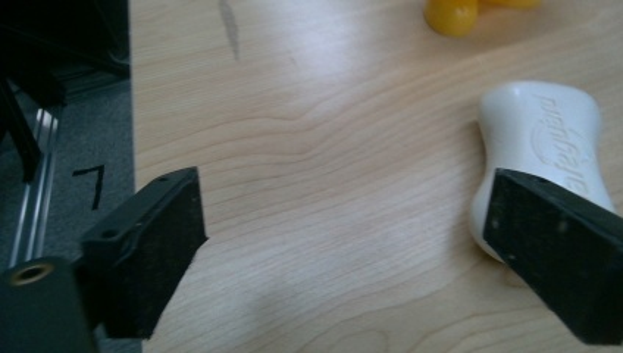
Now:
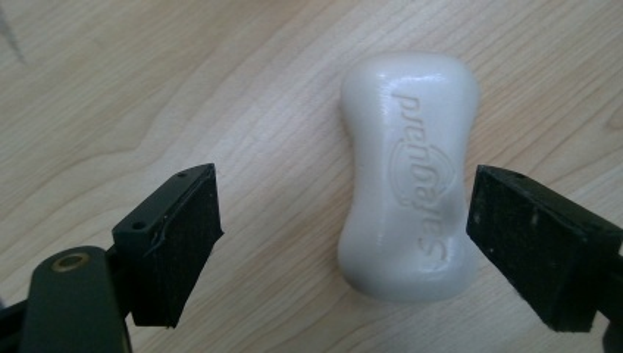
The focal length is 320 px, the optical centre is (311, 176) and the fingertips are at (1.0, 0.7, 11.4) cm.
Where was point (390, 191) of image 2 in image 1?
[532, 153]
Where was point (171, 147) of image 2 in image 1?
[323, 124]
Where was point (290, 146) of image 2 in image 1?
[423, 144]
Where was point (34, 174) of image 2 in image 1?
[210, 119]
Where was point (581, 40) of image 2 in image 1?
out of view
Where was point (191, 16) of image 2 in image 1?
[362, 58]
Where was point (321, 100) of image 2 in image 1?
[453, 121]
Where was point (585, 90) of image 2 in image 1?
out of view
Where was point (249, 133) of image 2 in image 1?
[389, 129]
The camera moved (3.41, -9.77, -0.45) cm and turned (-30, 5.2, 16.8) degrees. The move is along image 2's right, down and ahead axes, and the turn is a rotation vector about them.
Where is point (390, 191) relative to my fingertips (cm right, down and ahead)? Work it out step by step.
Same point in image 1: (532, 153)
Lens distortion: small
Corrected for the turn = (532, 153) rotated by (30, -5.2, -16.8) degrees = (496, -110)
Parallax in y = -110 - 191 = -301 px
Pixels from centre = -110 - 176 = -286 px
Depth = (focal length * move down - pixels from centre * move ahead) / parallax = (320 * (-9.77) - (-286) * (-0.45)) / (-301) = (-3126.4 - 128.7) / (-301) = -3255.1 / (-301) = 10.8 cm
Right of the camera = (x - centre x) * depth / focal length = (390 - 311) * 10.8 / 320 = 2.7 cm
Down from the camera = (y - centre y) * depth / focal length = (191 - 176) * 10.8 / 320 = 0.5 cm
From the fingertips = (right, down, depth) - fingertips = (2.7, 0.5, 10.8) - (1.0, 0.7, 11.4) = (1.7, -0.2, -0.6) cm
Between the fingers? yes
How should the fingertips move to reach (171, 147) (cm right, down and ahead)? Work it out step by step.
Same point in image 1: (323, 124)
Lens distortion: small
Corrected for the turn = (323, 124) rotated by (30, -5.2, -16.8) degrees = (243, -80)
Parallax in y = -80 - 147 = -227 px
Pixels from centre = -80 - 176 = -256 px
Depth = (focal length * move down - pixels from centre * move ahead) / parallax = (320 * (-9.77) - (-256) * (-0.45)) / (-227) = (-3126.4 - 115.2) / (-227) = -3241.6 / (-227) = 14.3 cm
Right of the camera = (x - centre x) * depth / focal length = (171 - 311) * 14.3 / 320 = -6.3 cm
Down from the camera = (y - centre y) * depth / focal length = (147 - 176) * 14.3 / 320 = -1.3 cm
From the fingertips = (right, down, depth) - fingertips = (-6.3, -1.3, 14.3) - (1.0, 0.7, 11.4) = (-7.3, -2.0, 2.9) cm
Between the fingers? no
